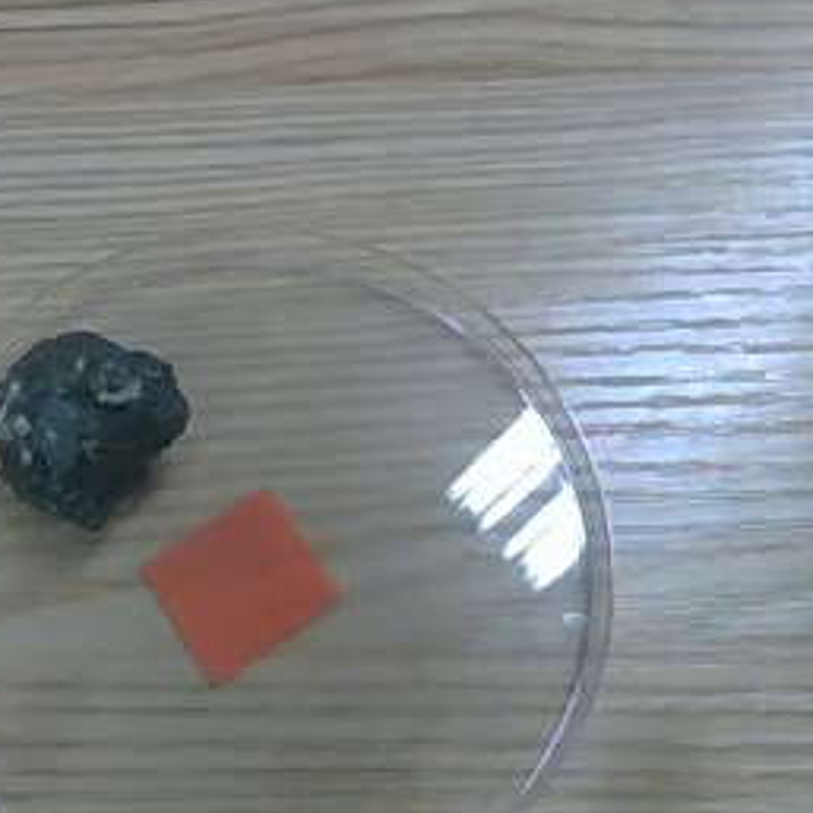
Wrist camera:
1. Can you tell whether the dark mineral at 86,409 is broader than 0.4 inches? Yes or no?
yes
